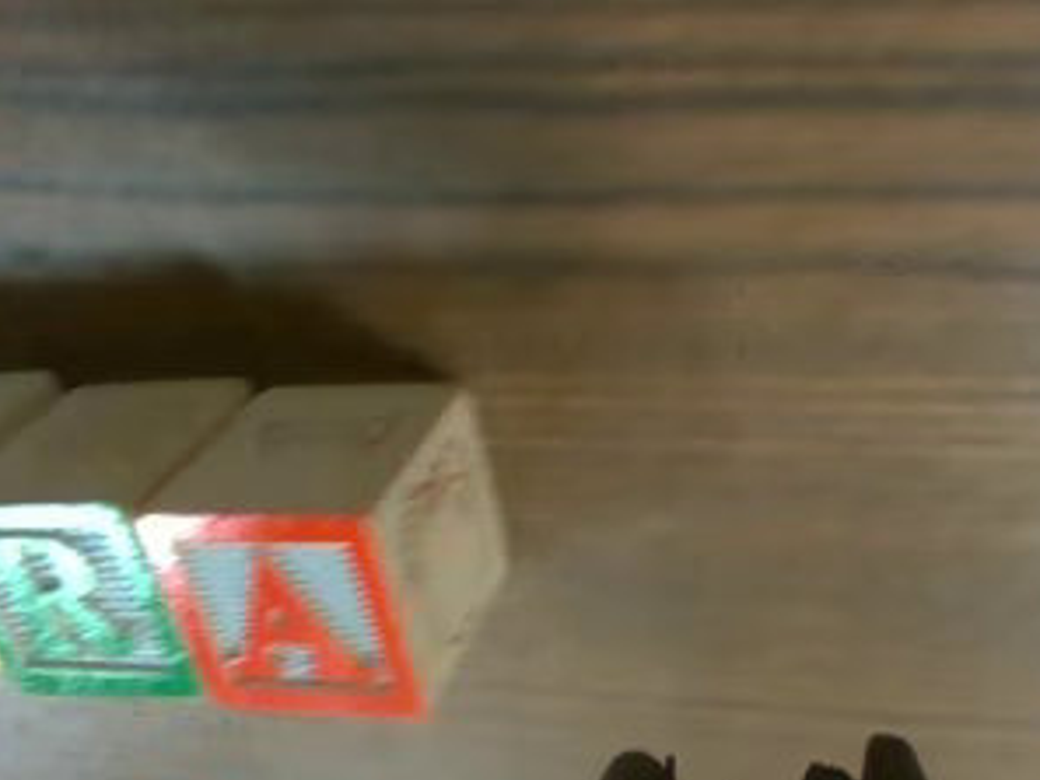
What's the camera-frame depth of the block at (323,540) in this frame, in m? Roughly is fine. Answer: 0.13m
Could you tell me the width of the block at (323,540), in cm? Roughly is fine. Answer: 5cm
